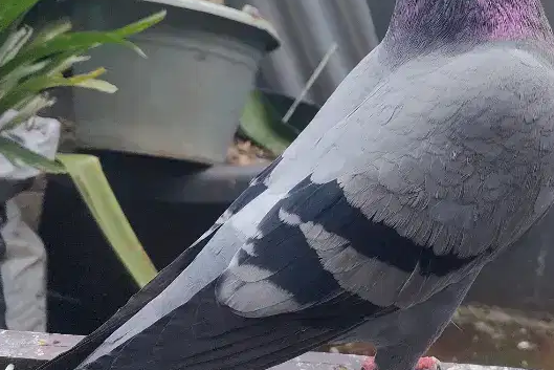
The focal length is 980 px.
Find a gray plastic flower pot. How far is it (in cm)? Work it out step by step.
Location: (168, 73)
Endpoints: (91, 62), (251, 87)
Apparent size = √((251 - 91)² + (87 - 62)²) = 162 px
True size ≈ 19.6 cm
Depth = focal length × true size / apparent size = 980 × 19.6 / 162 = 118.6 cm
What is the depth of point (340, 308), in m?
0.71
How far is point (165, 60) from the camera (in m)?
1.16
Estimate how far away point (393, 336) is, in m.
0.76
